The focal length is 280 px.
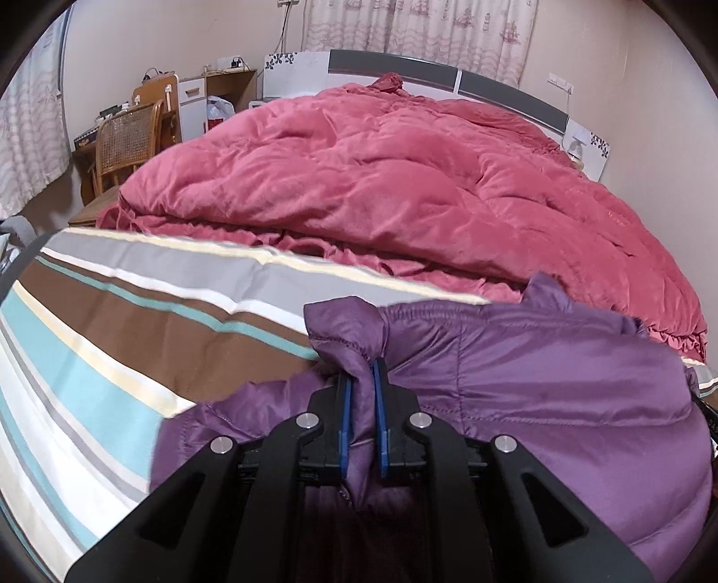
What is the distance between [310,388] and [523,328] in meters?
0.125

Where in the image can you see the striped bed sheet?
(112, 341)

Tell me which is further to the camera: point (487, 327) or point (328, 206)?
point (328, 206)

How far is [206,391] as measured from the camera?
13.3cm

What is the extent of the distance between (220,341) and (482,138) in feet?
3.108

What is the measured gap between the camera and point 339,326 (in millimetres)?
111

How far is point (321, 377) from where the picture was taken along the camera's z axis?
128 millimetres

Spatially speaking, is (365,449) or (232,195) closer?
(365,449)

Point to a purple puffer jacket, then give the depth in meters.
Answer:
[539, 381], 0.117 meters

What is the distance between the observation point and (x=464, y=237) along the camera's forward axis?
0.317 metres

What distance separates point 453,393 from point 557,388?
6.1 cm

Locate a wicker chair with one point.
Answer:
(126, 144)

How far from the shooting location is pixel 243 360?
0.149 m

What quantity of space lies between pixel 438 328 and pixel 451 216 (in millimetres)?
242

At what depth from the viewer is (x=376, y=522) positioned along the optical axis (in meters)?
0.073

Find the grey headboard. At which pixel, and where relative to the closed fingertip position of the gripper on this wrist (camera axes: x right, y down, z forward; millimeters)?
[494, 85], offset (955, -1552, 1197)

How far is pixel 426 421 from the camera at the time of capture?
0.074 meters

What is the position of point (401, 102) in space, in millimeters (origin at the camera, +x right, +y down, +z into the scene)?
(233, -1085, 1211)

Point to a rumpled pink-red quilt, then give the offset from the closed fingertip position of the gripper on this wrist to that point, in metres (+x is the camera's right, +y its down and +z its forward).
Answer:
(382,180), offset (0.031, -0.196, 0.213)

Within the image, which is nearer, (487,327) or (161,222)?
(487,327)

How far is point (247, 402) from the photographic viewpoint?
11.5 centimetres

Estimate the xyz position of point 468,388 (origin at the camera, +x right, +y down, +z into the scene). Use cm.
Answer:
(5.2, 4.1, 12.0)
